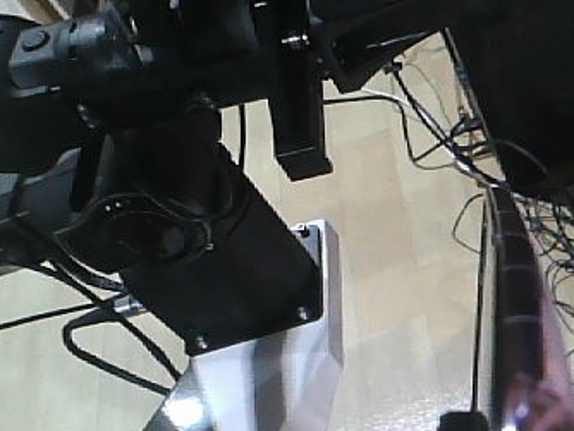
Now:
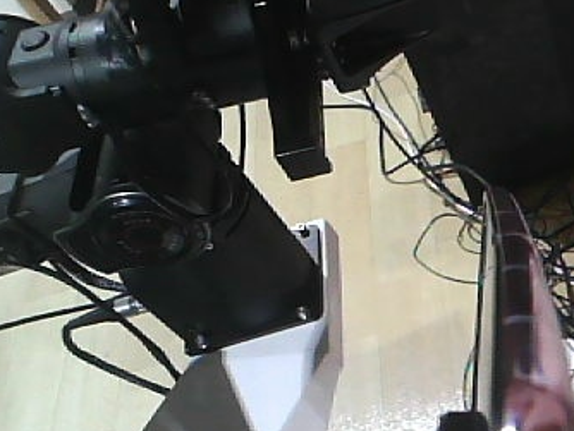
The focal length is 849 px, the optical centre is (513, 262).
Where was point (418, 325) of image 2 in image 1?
[466, 302]
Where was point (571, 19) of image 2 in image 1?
out of view
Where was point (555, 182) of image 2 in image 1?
out of view
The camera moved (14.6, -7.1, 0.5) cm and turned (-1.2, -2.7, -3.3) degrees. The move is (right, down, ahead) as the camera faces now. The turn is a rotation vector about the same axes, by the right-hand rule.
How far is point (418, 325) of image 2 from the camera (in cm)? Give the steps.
Same point in image 1: (466, 302)
Lens distortion: small
Corrected for the turn = (466, 302) rotated by (1.2, 2.7, 3.3) degrees = (504, 283)
Disparity in x = 504 - 418 = 86 px
Pixels from centre = 504 - 513 = -9 px
Depth = (focal length · move right - pixels from centre · move ahead) / disparity = (849 · 14.6 - (-9) · 0.5) / 86 = (12395.4 - (-4.5)) / 86 = 12399.9 / 86 = 144.2 cm
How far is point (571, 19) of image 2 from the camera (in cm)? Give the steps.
Same point in image 1: out of view, so can't triangulate
Depth by eye ≈ 127.0 cm
